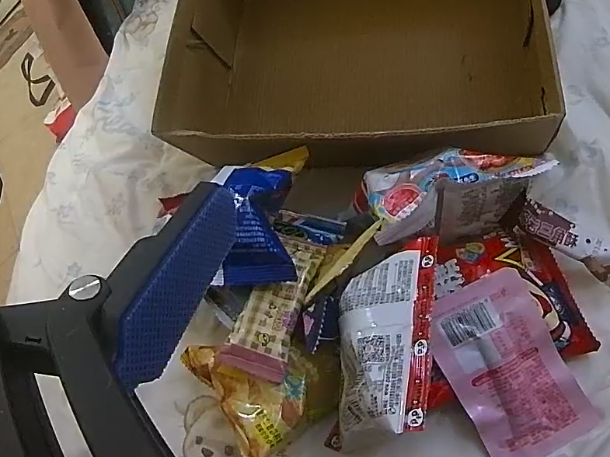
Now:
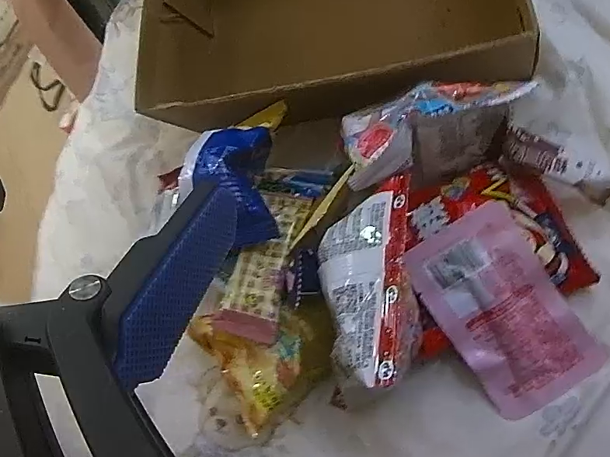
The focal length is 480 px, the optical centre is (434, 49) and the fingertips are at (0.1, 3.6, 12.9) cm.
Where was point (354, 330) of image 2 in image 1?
[381, 378]
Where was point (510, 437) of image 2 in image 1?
out of view
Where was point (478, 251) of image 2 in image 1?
[491, 313]
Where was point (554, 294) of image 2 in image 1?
[556, 358]
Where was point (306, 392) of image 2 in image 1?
[302, 431]
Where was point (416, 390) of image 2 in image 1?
[415, 439]
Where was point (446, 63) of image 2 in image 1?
[475, 133]
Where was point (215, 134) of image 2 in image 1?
[237, 170]
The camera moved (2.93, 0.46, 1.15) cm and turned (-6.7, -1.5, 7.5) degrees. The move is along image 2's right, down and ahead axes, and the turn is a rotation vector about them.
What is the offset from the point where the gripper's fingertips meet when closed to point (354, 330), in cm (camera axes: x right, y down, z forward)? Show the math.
Match in image 1: (381, 378)
Lens distortion: too large to triangulate
Depth ~ 15.5 cm
Right of the camera ~ -3.0 cm
Down from the camera ~ 10.5 cm
From the fingertips = (right, down, depth) - fingertips = (-3.0, 10.5, 15.5) - (0.1, 3.6, 12.9) = (-3.1, 6.9, 2.6) cm
Would closing now pinch that exact spot? no
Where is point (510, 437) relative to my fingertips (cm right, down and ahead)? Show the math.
Match in image 1: out of view, so can't triangulate
Depth ~ 17.5 cm
Right of the camera ~ 3.7 cm
Down from the camera ~ 19.0 cm
From the fingertips = (right, down, depth) - fingertips = (3.7, 19.0, 17.5) - (0.1, 3.6, 12.9) = (3.6, 15.4, 4.6) cm
Would closing now pinch that exact spot? no
